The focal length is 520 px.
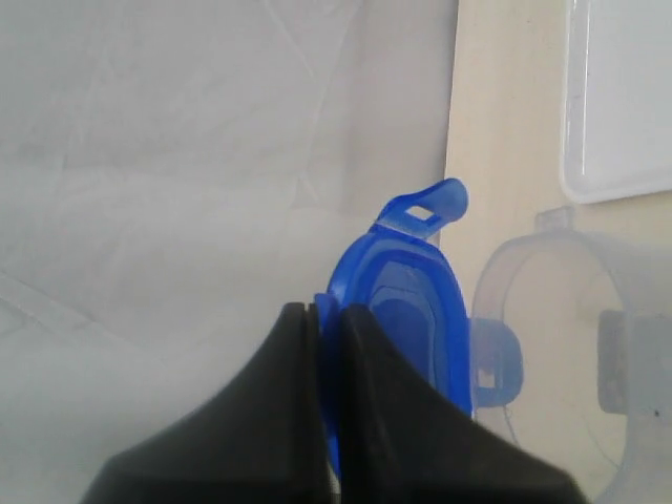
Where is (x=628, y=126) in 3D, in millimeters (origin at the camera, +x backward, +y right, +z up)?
(-350, 197, 68)

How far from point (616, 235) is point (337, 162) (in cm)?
34.2

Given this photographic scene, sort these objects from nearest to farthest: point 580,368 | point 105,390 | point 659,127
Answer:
point 659,127 < point 580,368 < point 105,390

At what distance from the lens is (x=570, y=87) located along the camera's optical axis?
1.355 feet

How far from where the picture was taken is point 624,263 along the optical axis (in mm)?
346

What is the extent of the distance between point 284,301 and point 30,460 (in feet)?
1.01

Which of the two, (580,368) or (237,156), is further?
(237,156)

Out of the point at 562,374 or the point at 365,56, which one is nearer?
the point at 562,374

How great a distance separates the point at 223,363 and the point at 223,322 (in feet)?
0.15

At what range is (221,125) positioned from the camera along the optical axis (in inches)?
23.76

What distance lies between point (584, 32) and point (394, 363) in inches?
15.94

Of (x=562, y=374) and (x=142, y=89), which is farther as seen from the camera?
(x=142, y=89)

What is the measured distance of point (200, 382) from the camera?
1.911 feet

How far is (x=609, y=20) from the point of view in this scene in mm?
379

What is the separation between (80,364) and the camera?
1.844ft

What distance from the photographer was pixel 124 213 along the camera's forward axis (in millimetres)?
581

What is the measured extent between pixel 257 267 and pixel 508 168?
0.30 m

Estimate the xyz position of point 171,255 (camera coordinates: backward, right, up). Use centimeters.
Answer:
(-58.7, -18.4, -3.1)

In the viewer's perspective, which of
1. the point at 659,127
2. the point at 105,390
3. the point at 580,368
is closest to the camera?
the point at 659,127

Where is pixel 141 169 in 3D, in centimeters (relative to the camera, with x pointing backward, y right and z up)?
(-58.7, -21.8, 6.6)

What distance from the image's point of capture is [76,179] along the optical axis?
0.57 metres

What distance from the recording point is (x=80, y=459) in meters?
0.56

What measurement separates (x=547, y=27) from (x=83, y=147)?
488mm
